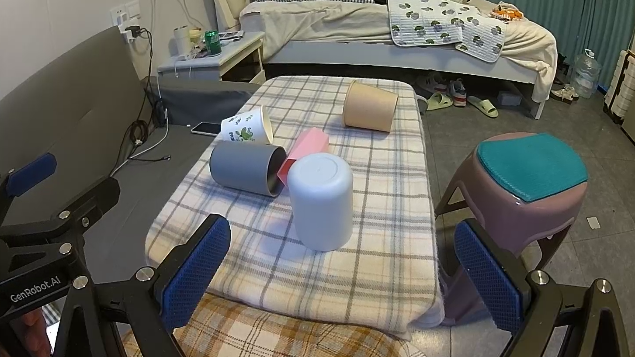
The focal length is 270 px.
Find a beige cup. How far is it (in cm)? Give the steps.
Pixel: (369, 107)
Edge pixels: (344, 102), (394, 112)
Size in the image = √((394 − 344)² + (112 − 102)²) = 51 px
Physical size ≈ 8.8 cm
Distance from the camera = focal length × physical size ÷ size in the image = 270 × 8.8 ÷ 51 = 46.6 cm
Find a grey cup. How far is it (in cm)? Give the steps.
Pixel: (247, 166)
Edge pixels: (243, 190), (251, 141)
Size in the image = √((251 − 243)² + (190 − 141)²) = 50 px
Physical size ≈ 6.9 cm
Distance from the camera = focal length × physical size ÷ size in the image = 270 × 6.9 ÷ 50 = 37.3 cm
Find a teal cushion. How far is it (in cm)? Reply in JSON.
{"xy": [536, 166], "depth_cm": 47.3}
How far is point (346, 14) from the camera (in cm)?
136.8
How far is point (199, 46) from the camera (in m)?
1.17
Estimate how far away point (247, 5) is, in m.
1.45
